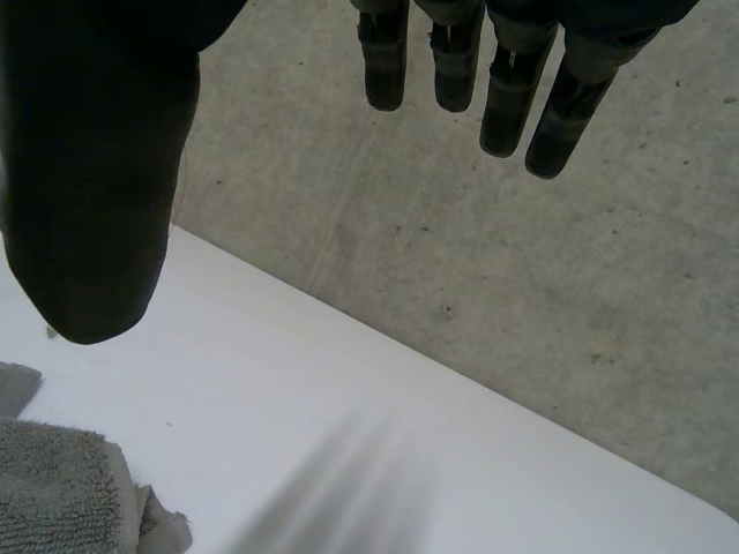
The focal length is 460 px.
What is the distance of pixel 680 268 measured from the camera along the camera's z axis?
1.812 feet

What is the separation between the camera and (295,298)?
67.8cm

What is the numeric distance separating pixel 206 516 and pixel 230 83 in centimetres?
64.1

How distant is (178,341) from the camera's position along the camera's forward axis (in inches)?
17.43

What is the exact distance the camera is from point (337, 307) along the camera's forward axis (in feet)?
2.311

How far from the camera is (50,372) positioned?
334 mm

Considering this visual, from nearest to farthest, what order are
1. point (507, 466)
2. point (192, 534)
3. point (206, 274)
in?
point (192, 534), point (507, 466), point (206, 274)

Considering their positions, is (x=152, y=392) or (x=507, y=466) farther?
(x=507, y=466)

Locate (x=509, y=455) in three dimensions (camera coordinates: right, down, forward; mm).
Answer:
(159, 201, 498)

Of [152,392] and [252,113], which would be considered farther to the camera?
[252,113]

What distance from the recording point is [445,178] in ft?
2.068

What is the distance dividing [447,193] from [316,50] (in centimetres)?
28.8

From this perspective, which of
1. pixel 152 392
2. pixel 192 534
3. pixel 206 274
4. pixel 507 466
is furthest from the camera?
pixel 206 274

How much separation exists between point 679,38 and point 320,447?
1.970 ft

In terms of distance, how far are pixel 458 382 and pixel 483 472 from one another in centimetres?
17.6

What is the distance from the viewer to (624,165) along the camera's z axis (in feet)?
1.834

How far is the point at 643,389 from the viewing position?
1.906 feet

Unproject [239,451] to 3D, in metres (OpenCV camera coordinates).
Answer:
(-0.094, 0.134, 0.340)

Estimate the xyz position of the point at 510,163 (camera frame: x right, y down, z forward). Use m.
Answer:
(0.192, -0.145, 0.600)

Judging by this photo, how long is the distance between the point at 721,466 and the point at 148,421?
659mm

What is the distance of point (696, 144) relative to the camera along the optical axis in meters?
0.532

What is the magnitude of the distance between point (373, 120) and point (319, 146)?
91mm

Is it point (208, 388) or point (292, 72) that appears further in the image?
point (292, 72)
